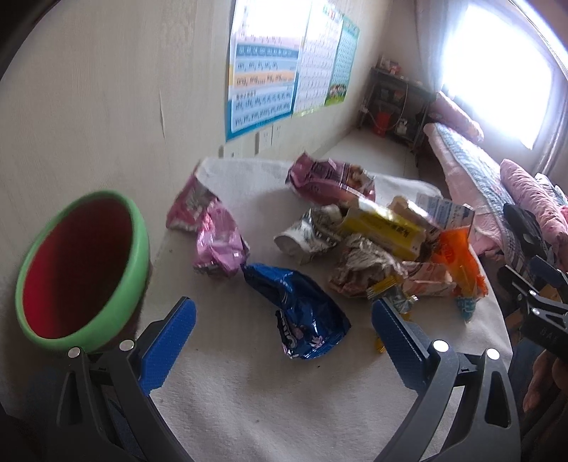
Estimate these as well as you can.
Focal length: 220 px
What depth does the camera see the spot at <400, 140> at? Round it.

That's 194 cm.

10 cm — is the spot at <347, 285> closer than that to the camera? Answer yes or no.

No

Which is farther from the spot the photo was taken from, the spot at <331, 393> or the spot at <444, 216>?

The spot at <444, 216> is further.

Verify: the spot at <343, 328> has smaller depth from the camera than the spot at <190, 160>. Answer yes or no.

Yes

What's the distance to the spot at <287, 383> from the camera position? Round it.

Somewhere near 16 cm.

